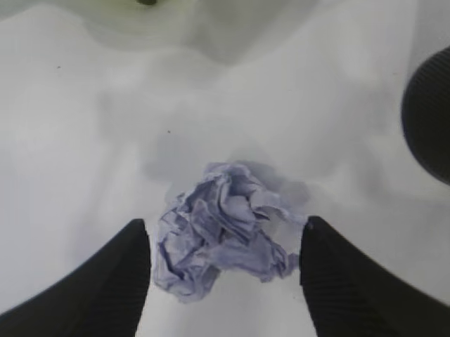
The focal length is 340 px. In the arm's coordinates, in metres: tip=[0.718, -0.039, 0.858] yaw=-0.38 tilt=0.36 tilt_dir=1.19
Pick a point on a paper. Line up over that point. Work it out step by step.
Paper: pixel (225, 239)
Going straight down, the gripper lands at: (221, 211)
Offset right in the picture: about 0.001 m
Offset up in the picture: about -0.010 m
Picture right, in the arm's axes = (cos(yaw), sin(yaw)) = (cos(-0.38), sin(-0.38)) = (0.929, -0.371)
Picture up, in the arm's axes = (-sin(yaw), cos(yaw)) = (0.371, 0.929)
Move = offset right * picture right + offset up * picture up = 0.001 * (0.929, -0.371) + (-0.010) * (0.371, 0.929) = (-0.003, -0.010) m
Goal = tip + move = (0.718, -0.039) + (-0.003, -0.010) = (0.715, -0.049) m
Length of the move = sqrt((-0.003)^2 + (-0.010)^2) = 0.010 m
Lined up before moving (within 0.02 m)? 0.010 < 0.02, so yes
